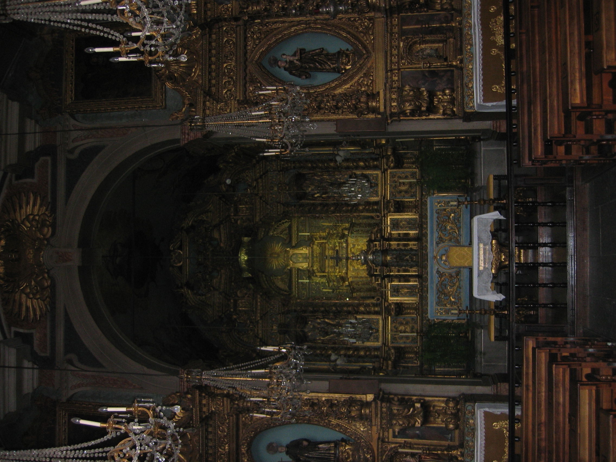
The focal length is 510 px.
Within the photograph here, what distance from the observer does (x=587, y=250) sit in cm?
698

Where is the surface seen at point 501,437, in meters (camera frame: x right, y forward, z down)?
(2.82, 7.42, 3.01)

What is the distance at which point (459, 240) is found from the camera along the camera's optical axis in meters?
8.79

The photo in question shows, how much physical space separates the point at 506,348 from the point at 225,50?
6.74 metres

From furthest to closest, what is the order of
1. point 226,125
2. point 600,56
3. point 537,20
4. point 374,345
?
point 374,345
point 226,125
point 537,20
point 600,56

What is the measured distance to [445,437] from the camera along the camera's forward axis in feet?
25.4

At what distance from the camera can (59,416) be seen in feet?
28.2

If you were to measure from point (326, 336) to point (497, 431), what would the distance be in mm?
3416

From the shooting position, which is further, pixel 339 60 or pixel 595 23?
pixel 339 60

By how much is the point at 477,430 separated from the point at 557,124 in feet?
14.7

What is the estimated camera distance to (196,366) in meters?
8.41

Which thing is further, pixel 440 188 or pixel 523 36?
pixel 440 188

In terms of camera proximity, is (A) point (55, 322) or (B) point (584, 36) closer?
(B) point (584, 36)

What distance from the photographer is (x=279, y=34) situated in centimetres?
843

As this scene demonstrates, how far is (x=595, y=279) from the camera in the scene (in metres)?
6.80

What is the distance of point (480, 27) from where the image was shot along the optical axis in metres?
7.54

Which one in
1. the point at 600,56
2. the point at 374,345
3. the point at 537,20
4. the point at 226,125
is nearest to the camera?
the point at 600,56

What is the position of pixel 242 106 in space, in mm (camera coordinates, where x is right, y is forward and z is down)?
(-1078, 8336, -2043)

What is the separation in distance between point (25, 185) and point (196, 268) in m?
3.43

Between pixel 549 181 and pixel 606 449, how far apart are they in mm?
3770

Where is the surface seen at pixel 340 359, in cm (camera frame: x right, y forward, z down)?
(58, 909, 231)

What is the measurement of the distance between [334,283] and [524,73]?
5.02 metres

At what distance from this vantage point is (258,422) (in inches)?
328
